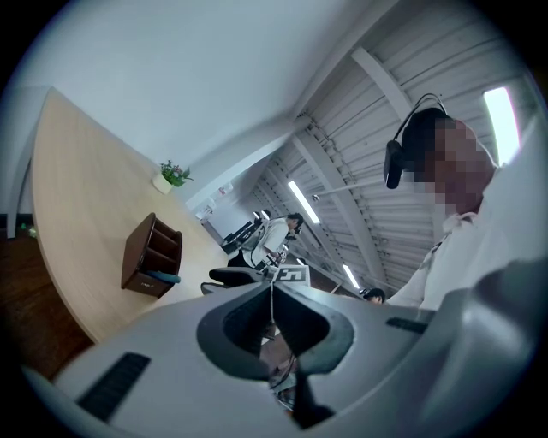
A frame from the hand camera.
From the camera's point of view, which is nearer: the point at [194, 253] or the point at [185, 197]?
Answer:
It looks like the point at [194, 253] is nearer.
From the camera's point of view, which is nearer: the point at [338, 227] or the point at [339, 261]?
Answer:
It looks like the point at [338, 227] is nearer.
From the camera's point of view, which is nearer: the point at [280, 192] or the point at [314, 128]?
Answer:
It looks like the point at [314, 128] is nearer.
